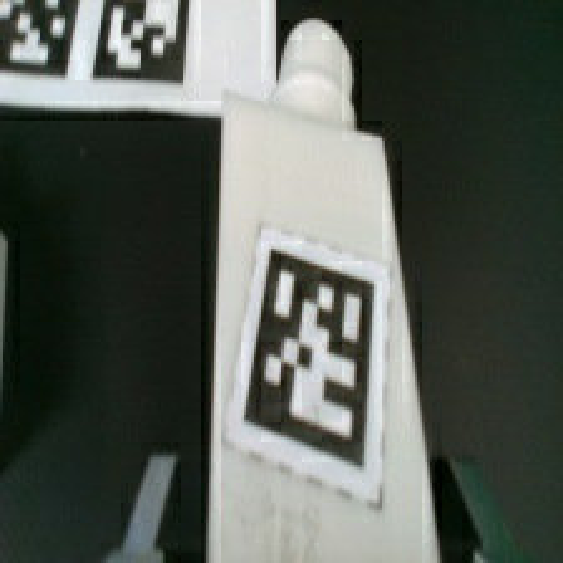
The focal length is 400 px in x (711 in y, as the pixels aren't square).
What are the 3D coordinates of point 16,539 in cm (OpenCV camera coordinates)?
(-10.4, 5.7, 15.3)

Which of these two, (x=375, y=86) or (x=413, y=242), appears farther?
(x=375, y=86)

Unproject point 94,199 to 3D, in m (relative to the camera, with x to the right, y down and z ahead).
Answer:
(-0.094, -0.021, 0.196)

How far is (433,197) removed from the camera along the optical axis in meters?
0.210

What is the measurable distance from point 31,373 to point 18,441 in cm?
1.7

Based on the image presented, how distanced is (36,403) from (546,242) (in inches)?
9.73

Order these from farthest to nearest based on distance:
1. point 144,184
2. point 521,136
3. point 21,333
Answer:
point 521,136
point 144,184
point 21,333

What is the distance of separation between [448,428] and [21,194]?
0.691 ft

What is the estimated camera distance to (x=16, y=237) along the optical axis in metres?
0.187

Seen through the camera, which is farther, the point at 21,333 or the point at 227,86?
the point at 227,86

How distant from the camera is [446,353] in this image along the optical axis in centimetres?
18.6

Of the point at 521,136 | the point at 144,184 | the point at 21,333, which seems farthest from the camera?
the point at 521,136

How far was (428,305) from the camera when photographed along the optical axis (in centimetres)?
19.2

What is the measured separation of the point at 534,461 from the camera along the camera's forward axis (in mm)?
175

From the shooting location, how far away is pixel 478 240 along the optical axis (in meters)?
0.205

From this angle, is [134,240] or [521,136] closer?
[134,240]

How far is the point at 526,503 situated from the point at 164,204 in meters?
0.182

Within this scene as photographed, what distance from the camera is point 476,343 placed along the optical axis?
0.189 metres

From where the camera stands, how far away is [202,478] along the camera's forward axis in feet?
0.536

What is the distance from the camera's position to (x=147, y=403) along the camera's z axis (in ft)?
0.560

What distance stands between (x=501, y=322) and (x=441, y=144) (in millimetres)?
63

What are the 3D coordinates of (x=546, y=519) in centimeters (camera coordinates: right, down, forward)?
(11.1, 5.8, 16.9)
